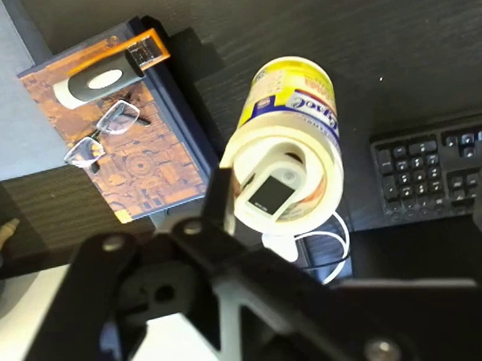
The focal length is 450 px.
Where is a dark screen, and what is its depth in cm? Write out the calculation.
Pixel: (278, 187)
Edge pixels: (259, 208), (282, 182)
Span in pixels = √((282 - 259)² + (208 - 182)²) = 35 px
True span ≈ 3.0 cm
Distance = focal length · true span / span in pixels = 450 · 3.0 / 35 = 38.6 cm
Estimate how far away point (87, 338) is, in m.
0.079
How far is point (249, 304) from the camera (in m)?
0.089
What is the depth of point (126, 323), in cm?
10.1
